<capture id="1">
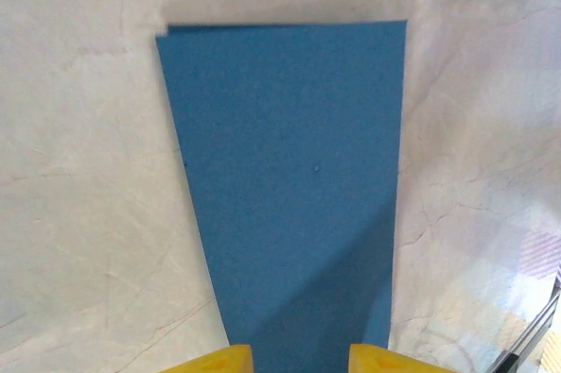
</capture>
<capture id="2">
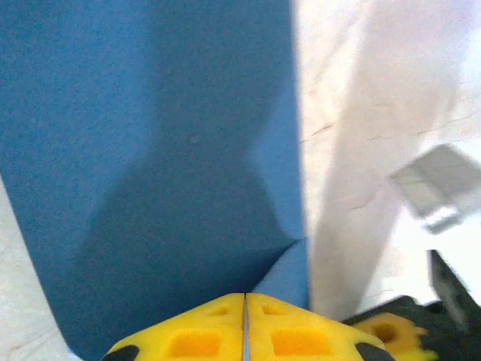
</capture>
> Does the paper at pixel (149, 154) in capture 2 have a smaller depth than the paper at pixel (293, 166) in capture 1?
Yes
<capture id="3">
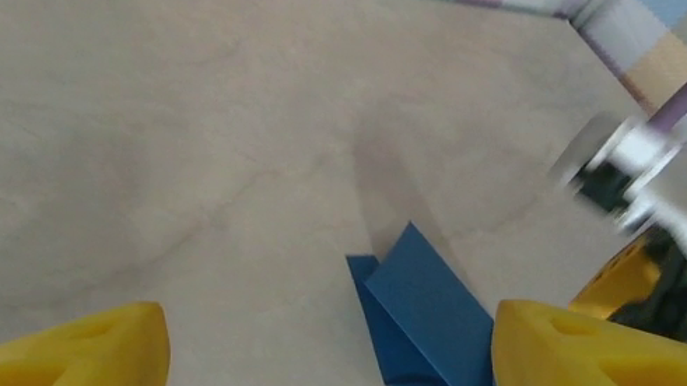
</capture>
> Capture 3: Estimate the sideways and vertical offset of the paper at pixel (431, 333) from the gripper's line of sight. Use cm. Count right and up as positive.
6.6, -19.6
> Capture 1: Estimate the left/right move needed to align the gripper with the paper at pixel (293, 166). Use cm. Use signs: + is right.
-0.2
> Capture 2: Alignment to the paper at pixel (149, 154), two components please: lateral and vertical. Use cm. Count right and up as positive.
-2.8, 4.0
